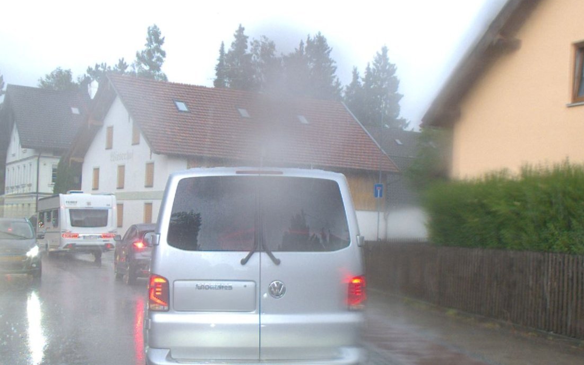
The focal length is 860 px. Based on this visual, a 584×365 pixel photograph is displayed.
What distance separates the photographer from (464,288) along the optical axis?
14184 mm

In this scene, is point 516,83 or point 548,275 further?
point 516,83

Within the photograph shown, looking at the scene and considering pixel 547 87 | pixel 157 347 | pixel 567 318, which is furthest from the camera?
pixel 547 87

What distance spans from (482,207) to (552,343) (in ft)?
11.4

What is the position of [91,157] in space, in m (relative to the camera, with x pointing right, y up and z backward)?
(-12.48, 1.49, -52.89)

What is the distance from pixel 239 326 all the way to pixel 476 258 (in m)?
8.00

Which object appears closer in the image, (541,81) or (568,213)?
(568,213)

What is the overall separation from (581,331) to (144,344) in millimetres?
6369

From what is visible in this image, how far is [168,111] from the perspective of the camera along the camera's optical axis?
47.3 metres

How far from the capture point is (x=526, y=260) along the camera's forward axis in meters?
12.1

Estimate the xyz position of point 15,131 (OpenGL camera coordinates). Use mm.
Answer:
(-24602, 4310, -75576)

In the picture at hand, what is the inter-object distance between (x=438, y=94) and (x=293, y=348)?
49.1 ft

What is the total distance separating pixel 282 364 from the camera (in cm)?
653

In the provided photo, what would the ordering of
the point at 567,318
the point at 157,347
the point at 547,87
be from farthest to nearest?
the point at 547,87
the point at 567,318
the point at 157,347

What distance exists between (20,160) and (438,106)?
5796 cm

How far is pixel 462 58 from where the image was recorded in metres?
19.8

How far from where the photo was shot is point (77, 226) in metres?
33.2

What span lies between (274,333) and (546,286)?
626 centimetres

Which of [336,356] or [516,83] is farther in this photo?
[516,83]

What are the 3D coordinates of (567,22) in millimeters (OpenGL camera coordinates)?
(5682, 3144, -18100)

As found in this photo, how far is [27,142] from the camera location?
66.0m

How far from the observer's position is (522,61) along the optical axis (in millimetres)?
19185

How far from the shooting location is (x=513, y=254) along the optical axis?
1254cm
